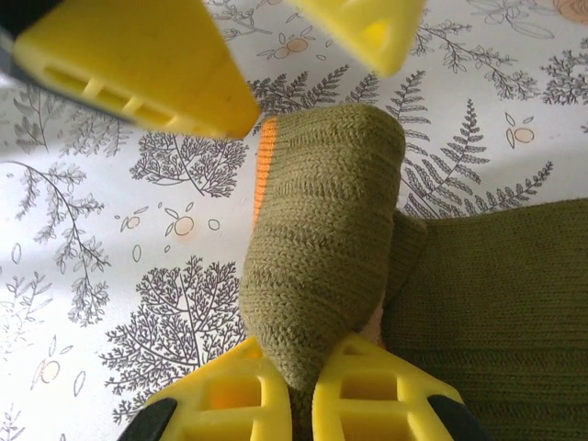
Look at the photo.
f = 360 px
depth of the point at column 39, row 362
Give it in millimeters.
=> 135 millimeters.
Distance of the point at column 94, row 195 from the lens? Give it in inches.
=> 6.8 inches.
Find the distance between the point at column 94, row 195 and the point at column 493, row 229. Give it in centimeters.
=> 17.4 centimeters.
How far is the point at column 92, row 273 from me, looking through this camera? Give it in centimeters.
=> 15.1 centimeters.
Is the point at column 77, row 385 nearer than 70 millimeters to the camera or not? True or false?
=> False.
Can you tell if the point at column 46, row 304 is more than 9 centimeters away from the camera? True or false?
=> True.
